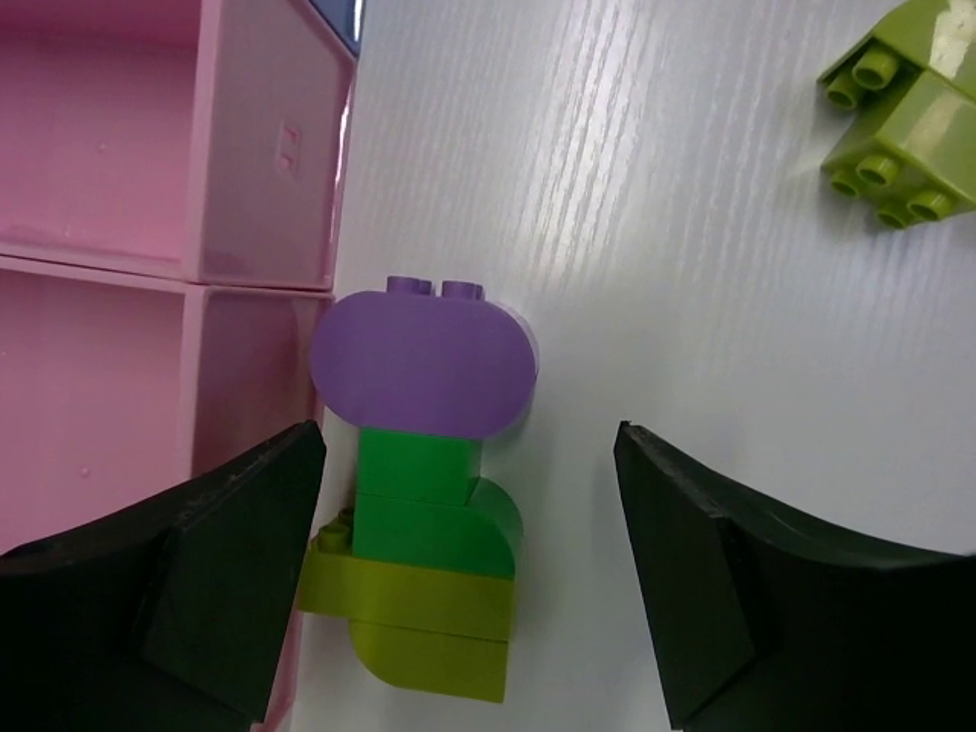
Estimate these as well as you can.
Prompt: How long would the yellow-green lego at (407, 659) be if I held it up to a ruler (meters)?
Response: ~0.044 meters

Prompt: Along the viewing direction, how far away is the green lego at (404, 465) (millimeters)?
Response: ~167 millimeters

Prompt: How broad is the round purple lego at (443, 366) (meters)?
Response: ~0.037 meters

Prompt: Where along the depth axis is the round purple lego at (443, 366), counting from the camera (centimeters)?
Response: ~16.2 centimeters

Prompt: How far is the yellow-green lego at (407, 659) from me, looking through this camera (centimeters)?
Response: ~17.2 centimeters

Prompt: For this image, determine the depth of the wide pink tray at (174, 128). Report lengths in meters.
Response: ~0.196 meters

